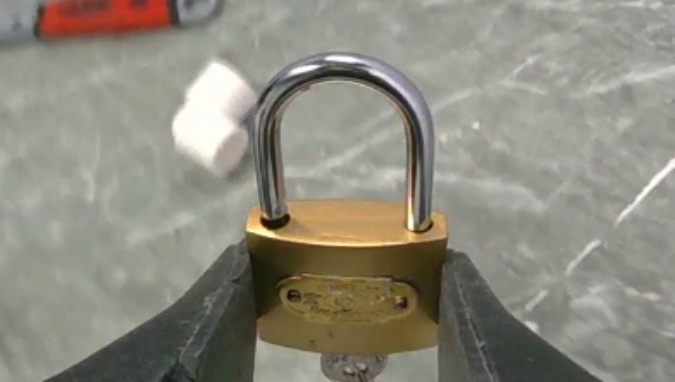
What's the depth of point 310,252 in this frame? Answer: Depth: 0.135 m.
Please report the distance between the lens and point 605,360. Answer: Somewhere near 0.380 m.
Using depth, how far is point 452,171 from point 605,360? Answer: I get 0.137 m.
